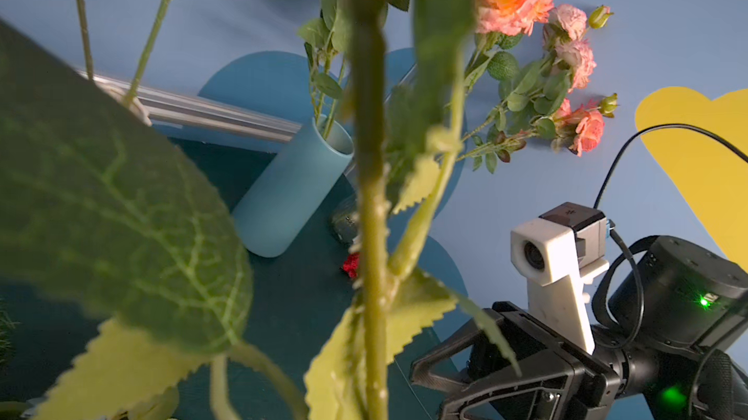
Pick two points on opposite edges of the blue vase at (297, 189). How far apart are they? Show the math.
Real span: about 8.4 cm
Endpoints: (267, 166), (318, 206)
Span in the image = sqrt((318 - 267)^2 + (206 - 166)^2) = 65 px
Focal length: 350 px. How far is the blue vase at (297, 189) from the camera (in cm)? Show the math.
Depth = focal length * real span / span in the image = 350 * 8.4 / 65 = 45.2 cm
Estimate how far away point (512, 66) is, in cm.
42.0
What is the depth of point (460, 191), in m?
0.767
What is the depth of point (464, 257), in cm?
78.4
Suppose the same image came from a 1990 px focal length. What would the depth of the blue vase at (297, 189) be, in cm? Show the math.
Depth = focal length * real span / span in the image = 1990 * 8.4 / 65 = 257.2 cm
